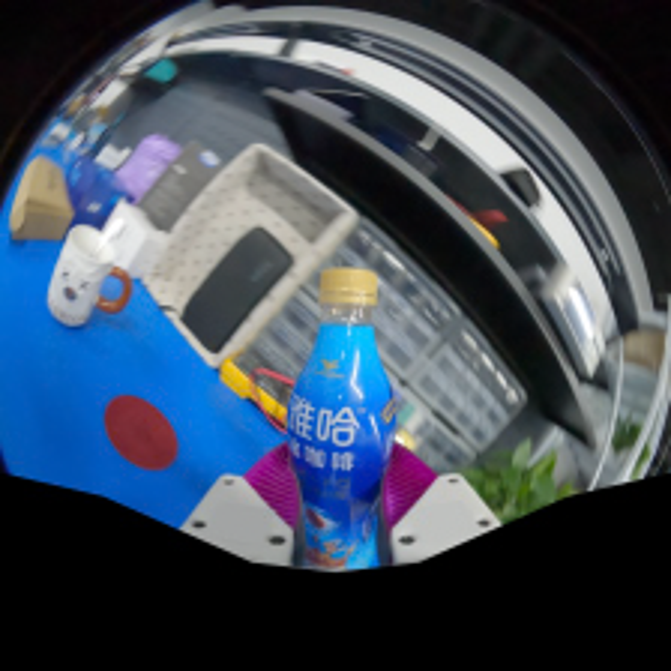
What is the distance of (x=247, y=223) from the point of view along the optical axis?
46.1cm

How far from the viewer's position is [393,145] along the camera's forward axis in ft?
1.603

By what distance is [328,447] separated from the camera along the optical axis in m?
0.096

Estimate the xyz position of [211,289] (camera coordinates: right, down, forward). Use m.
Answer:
(-0.212, -0.076, 0.400)

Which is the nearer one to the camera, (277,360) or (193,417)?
(193,417)

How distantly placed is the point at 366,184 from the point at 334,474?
1.757 feet

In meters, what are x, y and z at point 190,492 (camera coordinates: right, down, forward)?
(-0.140, 0.151, 0.184)

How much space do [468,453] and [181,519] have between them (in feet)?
1.946

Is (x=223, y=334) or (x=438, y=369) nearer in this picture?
(x=223, y=334)

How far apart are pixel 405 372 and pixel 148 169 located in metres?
0.757

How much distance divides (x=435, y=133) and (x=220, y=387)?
667mm

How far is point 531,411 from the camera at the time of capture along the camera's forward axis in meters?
0.655

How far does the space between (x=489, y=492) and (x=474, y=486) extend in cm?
3.7

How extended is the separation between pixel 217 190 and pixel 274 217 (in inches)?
5.03

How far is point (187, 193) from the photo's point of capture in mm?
422

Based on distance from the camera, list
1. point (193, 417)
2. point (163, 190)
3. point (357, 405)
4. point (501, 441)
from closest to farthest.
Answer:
point (357, 405), point (193, 417), point (163, 190), point (501, 441)

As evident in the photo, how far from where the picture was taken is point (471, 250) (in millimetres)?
375

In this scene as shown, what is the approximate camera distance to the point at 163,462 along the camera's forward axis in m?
0.186

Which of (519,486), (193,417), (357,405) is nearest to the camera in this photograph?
(357,405)

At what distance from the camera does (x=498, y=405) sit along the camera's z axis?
49.9cm

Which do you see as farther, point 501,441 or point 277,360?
point 501,441

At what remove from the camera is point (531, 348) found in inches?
17.27

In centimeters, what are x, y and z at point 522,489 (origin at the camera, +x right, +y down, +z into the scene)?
(34.7, 29.2, 32.1)
